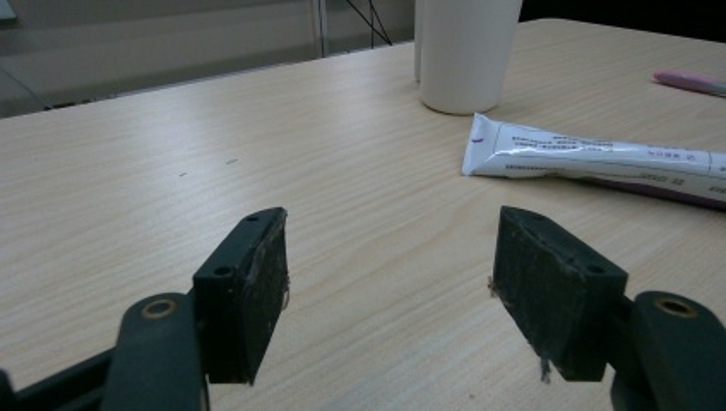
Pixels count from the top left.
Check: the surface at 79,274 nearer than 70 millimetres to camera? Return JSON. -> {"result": false}
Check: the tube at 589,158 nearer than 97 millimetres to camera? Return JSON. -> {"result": false}
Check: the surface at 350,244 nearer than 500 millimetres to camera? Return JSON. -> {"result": true}
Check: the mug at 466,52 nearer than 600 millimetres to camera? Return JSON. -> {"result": true}
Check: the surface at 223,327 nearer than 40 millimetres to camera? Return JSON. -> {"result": false}
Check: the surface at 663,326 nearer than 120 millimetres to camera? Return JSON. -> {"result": true}
